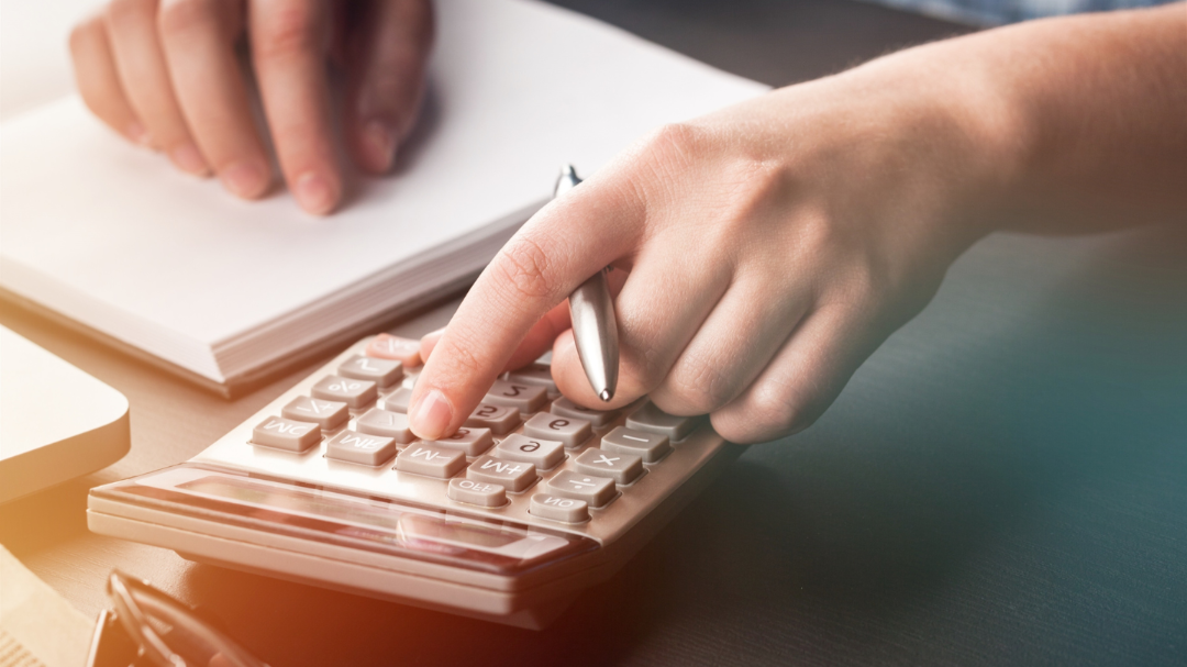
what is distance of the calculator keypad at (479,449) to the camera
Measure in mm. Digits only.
368
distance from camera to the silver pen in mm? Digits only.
351
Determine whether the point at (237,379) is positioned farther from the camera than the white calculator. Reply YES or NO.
YES
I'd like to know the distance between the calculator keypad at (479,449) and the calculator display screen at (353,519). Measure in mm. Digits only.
51
